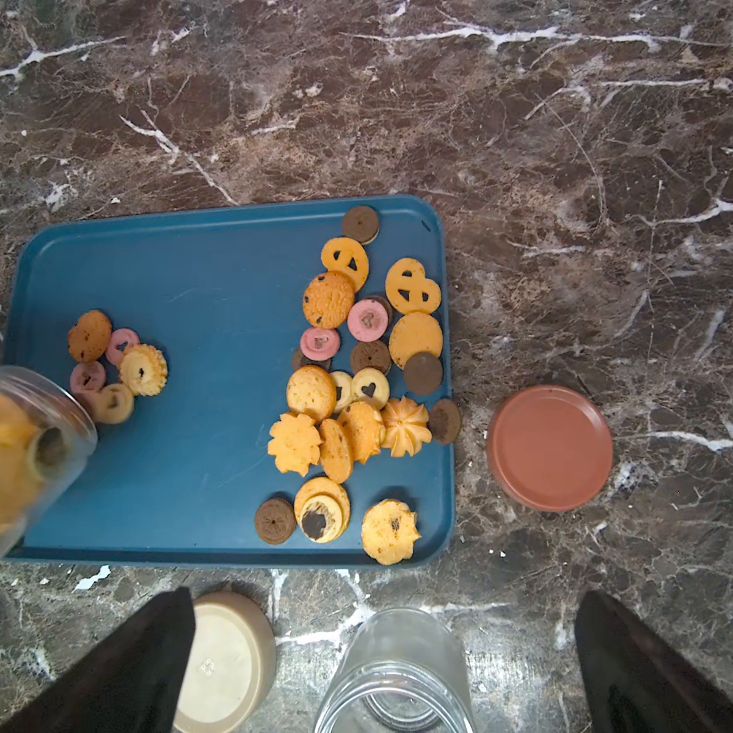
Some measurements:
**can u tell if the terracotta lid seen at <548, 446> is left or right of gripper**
right

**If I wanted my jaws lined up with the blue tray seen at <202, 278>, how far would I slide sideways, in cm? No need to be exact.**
16 centimetres left

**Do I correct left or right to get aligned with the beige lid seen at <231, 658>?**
left

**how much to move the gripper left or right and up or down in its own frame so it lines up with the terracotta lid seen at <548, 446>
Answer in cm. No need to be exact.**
11 centimetres right, 8 centimetres down

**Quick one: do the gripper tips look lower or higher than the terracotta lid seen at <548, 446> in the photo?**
lower

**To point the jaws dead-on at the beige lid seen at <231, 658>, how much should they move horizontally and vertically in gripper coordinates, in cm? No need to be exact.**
11 centimetres left, 20 centimetres down

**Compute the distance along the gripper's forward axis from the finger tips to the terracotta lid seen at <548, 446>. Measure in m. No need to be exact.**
0.17 metres

